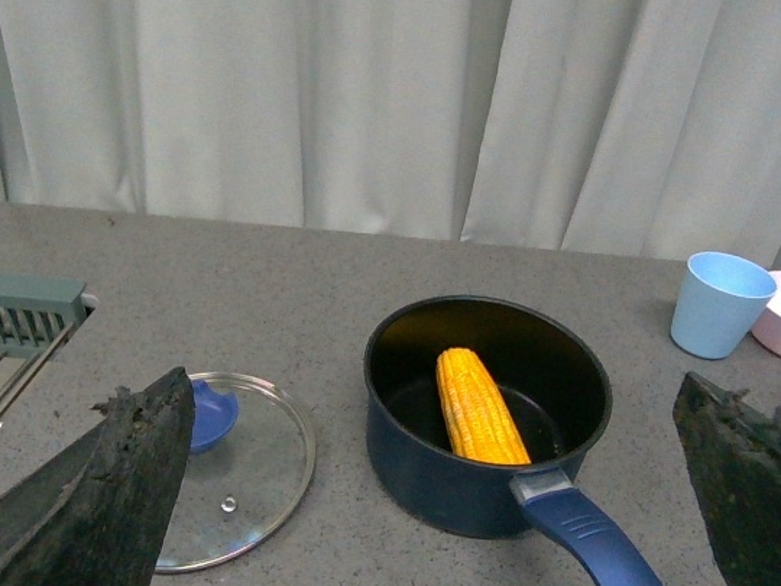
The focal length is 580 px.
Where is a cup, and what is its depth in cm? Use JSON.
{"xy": [726, 291], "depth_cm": 51.3}
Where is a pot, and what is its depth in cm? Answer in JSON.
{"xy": [553, 381], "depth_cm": 45.5}
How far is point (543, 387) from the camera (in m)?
0.47
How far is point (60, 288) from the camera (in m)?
0.59
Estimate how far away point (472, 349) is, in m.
0.48
